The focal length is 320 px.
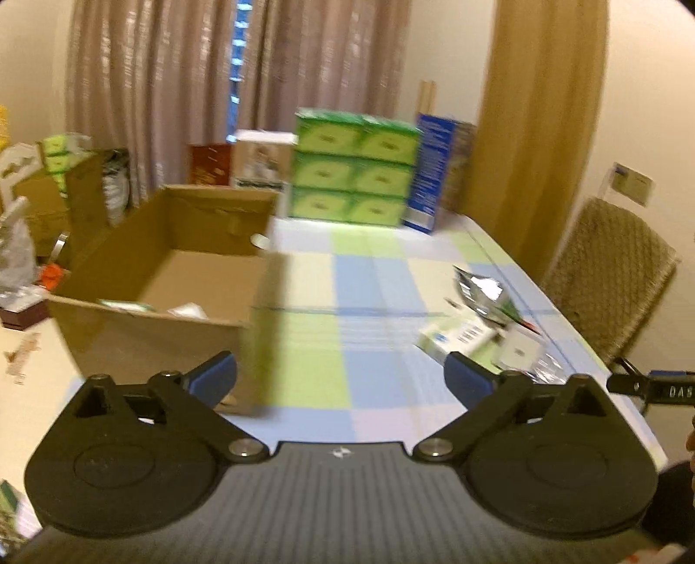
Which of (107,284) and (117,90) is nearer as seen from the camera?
(107,284)

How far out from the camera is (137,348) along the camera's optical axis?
0.788ft

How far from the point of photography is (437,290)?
559mm

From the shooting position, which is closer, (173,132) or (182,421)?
(182,421)

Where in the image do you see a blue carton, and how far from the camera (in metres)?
(435,169), 0.684 metres

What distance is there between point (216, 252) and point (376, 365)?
1.149 ft

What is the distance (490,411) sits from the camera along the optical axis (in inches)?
2.81

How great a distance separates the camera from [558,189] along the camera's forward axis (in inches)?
36.16

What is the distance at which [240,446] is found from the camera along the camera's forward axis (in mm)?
60

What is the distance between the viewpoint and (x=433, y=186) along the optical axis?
704 mm

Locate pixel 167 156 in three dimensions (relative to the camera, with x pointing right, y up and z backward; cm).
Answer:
(-89.5, 60.9, -141.8)

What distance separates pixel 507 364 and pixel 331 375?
24.1cm

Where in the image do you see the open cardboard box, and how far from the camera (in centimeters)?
(173,277), 48.0 centimeters

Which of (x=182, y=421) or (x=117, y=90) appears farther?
(x=117, y=90)

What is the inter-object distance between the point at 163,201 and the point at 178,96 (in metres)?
1.219

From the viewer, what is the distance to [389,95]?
1453 mm

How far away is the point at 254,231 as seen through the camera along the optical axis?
541mm

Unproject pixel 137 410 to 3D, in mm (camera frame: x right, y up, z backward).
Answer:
(-61, -41, -77)

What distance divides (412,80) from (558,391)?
57.57 inches

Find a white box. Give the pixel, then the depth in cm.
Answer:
[261,160], 64.2 cm
